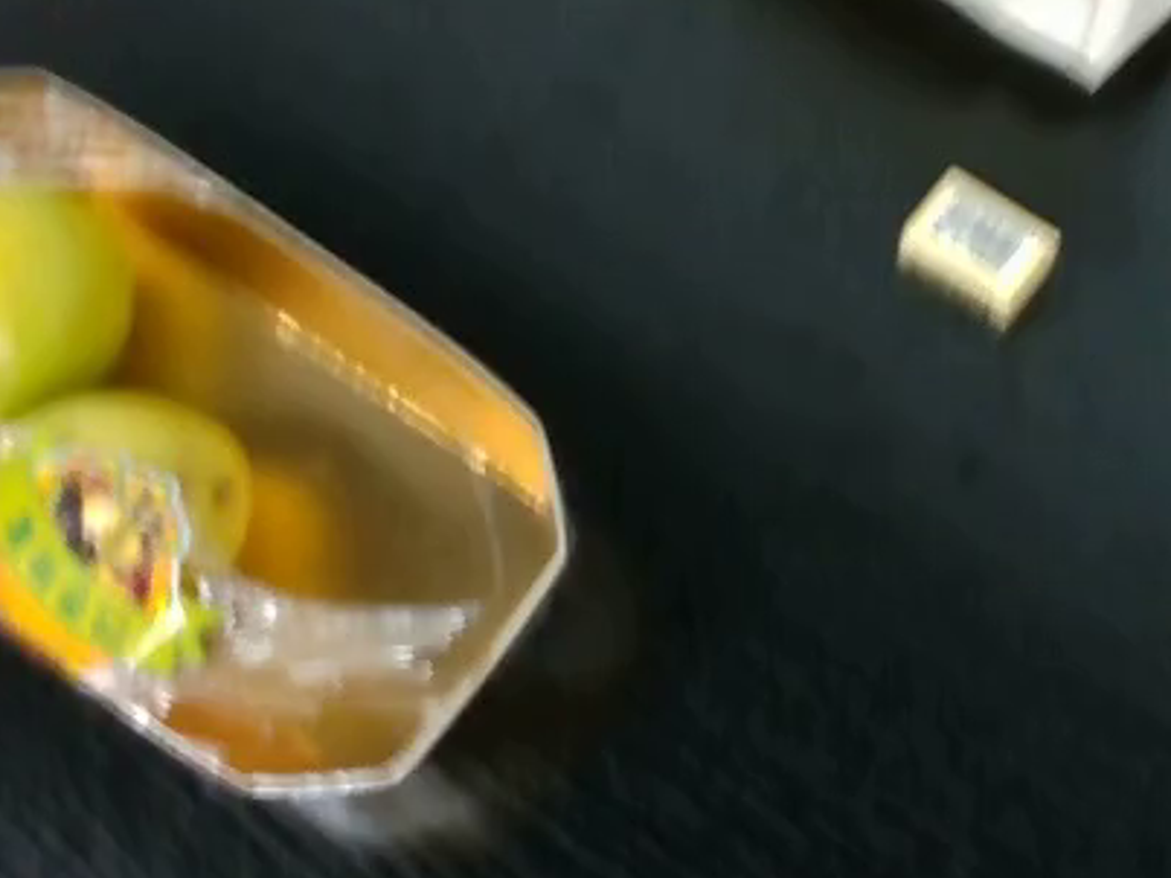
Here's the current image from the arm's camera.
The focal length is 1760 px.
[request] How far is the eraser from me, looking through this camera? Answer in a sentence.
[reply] The range from the camera to the eraser is 0.442 metres.
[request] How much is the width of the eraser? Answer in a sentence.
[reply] In reality, the eraser is 0.037 metres wide.
